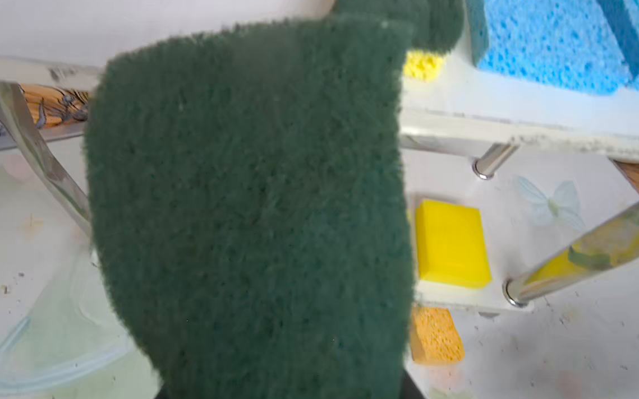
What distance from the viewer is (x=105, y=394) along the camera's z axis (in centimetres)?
40.5

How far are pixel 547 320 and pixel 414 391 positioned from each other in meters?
0.539

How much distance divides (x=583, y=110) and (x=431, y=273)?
264 millimetres

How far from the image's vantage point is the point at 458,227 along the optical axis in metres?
0.463

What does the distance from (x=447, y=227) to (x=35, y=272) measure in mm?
493

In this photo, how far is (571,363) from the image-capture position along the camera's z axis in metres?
0.513

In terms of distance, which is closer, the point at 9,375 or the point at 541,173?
the point at 9,375

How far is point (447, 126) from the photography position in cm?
19.2

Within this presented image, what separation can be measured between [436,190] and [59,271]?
1.588 feet

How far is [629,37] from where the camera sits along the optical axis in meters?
0.223

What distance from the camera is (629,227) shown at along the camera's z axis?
0.331 metres

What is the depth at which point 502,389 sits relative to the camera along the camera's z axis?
0.484m

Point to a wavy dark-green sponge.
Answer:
(249, 209)

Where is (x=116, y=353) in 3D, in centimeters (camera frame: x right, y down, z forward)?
(-22.7, 15.7, 42.3)

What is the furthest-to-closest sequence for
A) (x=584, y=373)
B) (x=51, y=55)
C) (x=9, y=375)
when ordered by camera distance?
1. (x=584, y=373)
2. (x=9, y=375)
3. (x=51, y=55)

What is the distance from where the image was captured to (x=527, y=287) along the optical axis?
17.26 inches

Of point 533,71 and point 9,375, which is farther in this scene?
point 9,375

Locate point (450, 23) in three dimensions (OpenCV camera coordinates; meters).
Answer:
(0.064, -0.082, 0.185)
